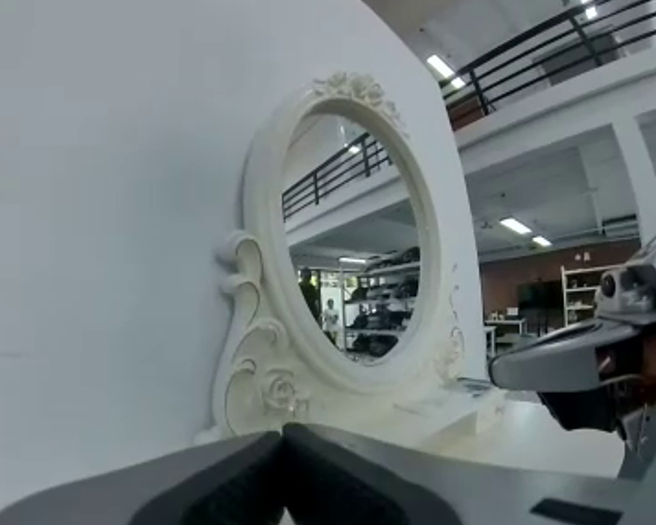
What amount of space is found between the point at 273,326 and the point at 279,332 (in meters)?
0.013

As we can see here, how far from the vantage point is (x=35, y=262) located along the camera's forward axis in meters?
0.236

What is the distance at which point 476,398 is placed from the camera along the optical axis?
54.7 cm

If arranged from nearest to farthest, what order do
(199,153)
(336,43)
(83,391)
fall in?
(83,391) → (199,153) → (336,43)

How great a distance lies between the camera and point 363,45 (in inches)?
31.40

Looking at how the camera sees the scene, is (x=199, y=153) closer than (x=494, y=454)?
Yes

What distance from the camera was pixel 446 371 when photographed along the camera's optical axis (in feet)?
2.166

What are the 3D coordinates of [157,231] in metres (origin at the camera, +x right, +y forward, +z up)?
(-0.237, 0.345, 0.049)

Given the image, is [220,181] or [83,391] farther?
[220,181]

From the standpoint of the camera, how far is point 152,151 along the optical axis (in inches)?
13.95

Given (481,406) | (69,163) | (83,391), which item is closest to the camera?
(83,391)

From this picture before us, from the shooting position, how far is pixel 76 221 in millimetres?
276

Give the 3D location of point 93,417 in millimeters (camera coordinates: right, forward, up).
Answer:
(-297, 246, -197)

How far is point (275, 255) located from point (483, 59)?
3.859m

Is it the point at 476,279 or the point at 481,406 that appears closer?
the point at 481,406

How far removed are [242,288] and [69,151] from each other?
0.321m

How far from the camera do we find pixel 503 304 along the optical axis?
6.417 meters

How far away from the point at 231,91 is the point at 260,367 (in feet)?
1.597

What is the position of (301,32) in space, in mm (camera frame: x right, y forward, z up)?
(-48, 614, 596)

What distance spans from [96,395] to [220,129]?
17.73 inches

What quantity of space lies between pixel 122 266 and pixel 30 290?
0.127m

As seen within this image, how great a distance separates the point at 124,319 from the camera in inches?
11.74

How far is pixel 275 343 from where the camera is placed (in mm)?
390
